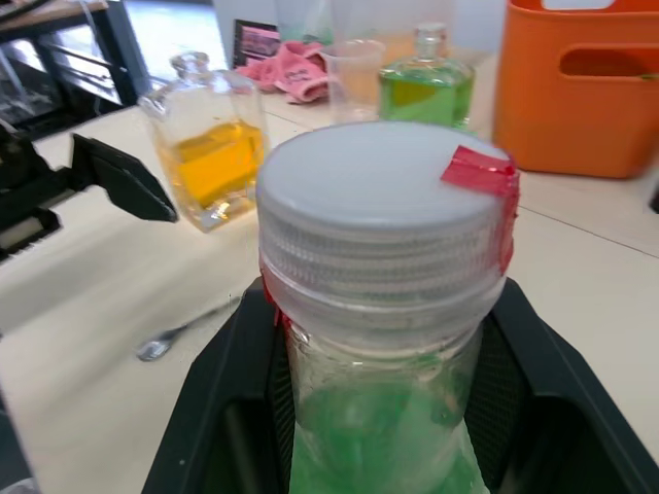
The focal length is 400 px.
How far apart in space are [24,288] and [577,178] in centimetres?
50.7

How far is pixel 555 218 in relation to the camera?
1.147 ft

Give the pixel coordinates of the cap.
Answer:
(383, 214)

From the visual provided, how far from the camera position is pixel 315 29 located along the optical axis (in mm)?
619

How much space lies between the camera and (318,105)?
57.4 cm

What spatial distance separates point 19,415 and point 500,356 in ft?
0.95

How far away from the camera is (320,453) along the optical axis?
0.08 m

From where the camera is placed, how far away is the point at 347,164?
0.07m

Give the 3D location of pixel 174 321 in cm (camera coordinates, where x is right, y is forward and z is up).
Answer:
(-11.1, 29.0, -5.7)

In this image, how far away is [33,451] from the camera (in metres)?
0.22

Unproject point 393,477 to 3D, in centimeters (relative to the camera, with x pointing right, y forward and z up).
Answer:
(1.2, 7.8, -4.6)

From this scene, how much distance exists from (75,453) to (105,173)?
0.15m

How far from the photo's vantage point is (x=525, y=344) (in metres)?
0.06

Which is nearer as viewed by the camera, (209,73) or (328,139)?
(328,139)

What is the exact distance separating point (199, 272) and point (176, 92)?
0.474ft

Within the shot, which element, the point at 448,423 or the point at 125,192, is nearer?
the point at 448,423

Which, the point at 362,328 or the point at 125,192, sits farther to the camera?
the point at 125,192

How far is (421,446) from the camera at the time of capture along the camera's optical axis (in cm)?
7.4
